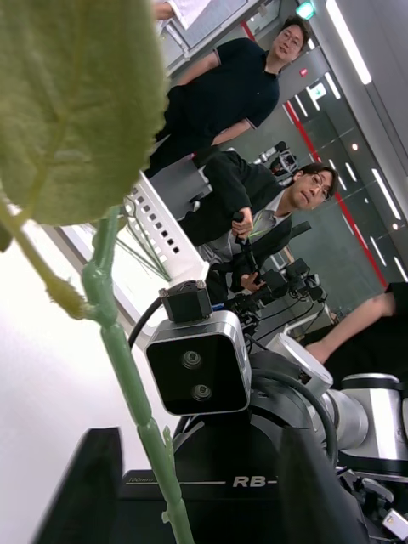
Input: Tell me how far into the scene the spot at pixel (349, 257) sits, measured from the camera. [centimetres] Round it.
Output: It's roughly 497 cm from the lens.
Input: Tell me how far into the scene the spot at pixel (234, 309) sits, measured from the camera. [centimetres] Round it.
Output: It's roughly 115 cm from the lens.
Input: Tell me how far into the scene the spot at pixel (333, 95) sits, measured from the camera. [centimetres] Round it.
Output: It's roughly 480 cm from the lens.
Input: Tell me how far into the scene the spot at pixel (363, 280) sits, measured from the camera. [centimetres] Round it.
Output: It's roughly 497 cm from the lens.
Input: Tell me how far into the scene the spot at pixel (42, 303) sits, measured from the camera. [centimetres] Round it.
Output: It's roughly 49 cm from the lens.
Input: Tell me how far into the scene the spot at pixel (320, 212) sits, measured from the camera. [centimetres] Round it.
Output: It's roughly 501 cm from the lens.
